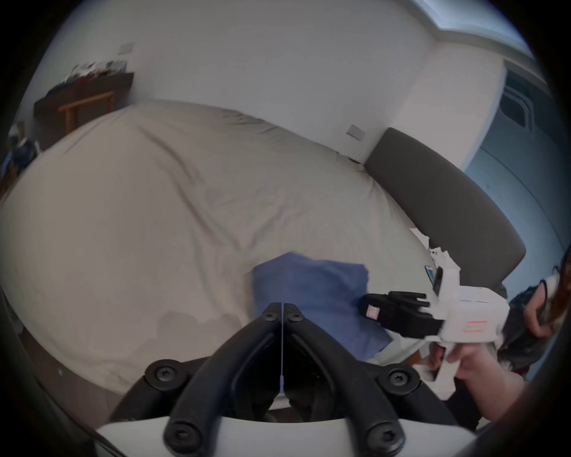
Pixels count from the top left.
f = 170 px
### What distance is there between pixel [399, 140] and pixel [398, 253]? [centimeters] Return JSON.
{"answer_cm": 114.9}

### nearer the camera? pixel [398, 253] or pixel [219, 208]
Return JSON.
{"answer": "pixel [219, 208]"}

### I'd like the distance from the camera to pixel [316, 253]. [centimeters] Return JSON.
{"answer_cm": 35.1}

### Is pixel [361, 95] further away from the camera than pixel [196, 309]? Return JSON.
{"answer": true}

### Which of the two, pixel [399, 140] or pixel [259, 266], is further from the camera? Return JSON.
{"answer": "pixel [399, 140]"}

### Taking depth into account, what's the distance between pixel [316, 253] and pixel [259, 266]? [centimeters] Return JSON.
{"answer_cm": 13.9}

